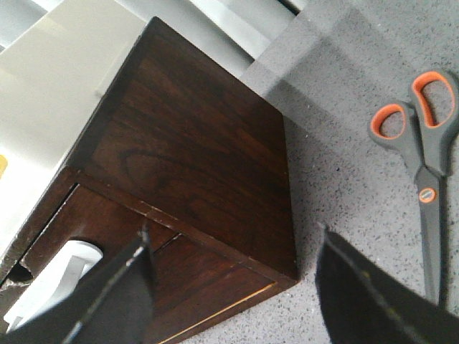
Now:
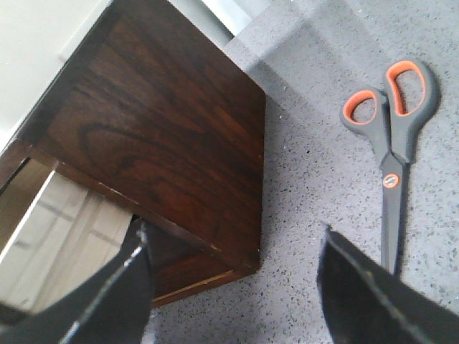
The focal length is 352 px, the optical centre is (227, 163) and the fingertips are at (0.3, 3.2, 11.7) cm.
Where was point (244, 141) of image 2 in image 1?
[268, 159]
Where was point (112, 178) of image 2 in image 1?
[152, 197]
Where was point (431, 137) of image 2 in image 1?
out of view
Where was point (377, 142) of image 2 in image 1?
[409, 156]
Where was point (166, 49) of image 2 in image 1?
[188, 80]
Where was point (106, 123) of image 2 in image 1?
[142, 148]
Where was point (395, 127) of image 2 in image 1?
[426, 140]
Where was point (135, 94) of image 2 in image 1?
[164, 122]
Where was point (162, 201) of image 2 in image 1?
[199, 216]
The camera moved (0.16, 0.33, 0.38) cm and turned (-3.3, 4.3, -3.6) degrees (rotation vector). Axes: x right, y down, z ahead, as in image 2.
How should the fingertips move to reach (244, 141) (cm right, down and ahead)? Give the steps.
In image 1: (268, 159)
Lens distortion: small
Without the rotation = (268, 159) rotated by (3.3, -4.3, 3.6) degrees = (242, 141)
Shift in x = 242 - 244 = -2 px, too small to triangulate
Estimated depth ~ 36.7 cm
Right of the camera = (x - centre x) * depth / focal length = (244 - 227) * 36.7 / 352 = 1.8 cm
Down from the camera = (y - centre y) * depth / focal length = (141 - 163) * 36.7 / 352 = -2.3 cm
From the fingertips = (right, down, depth) - fingertips = (1.8, -2.3, 36.7) - (0.3, 3.2, 11.7) = (1.5, -5.5, 25.0) cm
Is that point where the fingertips would close? no
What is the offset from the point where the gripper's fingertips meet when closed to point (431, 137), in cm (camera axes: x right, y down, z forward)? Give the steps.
In image 1: out of view, so can't triangulate
Estimated depth ~ 25.3 cm
Right of the camera ~ 14.5 cm
Down from the camera ~ -1.9 cm
From the fingertips = (right, down, depth) - fingertips = (14.5, -1.9, 25.3) - (0.3, 3.2, 11.7) = (14.2, -5.1, 13.6) cm
Is that point where the fingertips would close? no
